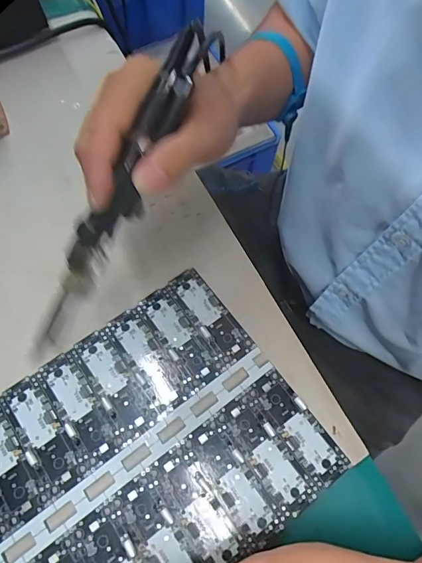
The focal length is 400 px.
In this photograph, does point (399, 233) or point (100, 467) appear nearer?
point (100, 467)

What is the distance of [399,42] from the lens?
24.2cm

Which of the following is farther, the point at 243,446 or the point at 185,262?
the point at 185,262

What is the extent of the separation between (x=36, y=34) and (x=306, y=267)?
13.91 inches

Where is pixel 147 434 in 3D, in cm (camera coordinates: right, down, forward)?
(-4.2, 10.2, 26.7)

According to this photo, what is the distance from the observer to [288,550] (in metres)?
0.21

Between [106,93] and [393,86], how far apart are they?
0.18 metres

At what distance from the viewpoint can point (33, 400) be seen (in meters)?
0.27

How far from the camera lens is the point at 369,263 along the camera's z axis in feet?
1.14

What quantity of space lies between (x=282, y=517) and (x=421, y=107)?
26.9 cm

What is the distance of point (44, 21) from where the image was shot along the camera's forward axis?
377 mm

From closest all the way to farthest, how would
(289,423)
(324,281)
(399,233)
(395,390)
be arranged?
(289,423) < (399,233) < (324,281) < (395,390)

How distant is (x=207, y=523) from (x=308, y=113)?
321mm

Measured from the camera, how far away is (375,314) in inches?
14.64

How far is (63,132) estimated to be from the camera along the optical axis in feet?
1.18

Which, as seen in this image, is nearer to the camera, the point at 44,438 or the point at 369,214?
the point at 44,438

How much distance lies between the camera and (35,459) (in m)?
0.26

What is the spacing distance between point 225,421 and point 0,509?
0.15 meters

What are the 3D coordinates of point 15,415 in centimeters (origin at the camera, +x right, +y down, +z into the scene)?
(-13.1, 9.0, 27.0)

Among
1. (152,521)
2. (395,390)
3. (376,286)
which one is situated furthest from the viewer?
(395,390)

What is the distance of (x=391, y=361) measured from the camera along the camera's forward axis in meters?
0.41

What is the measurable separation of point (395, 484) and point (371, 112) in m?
1.01

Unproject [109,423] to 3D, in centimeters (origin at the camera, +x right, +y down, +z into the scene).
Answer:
(-6.8, 9.5, 26.9)
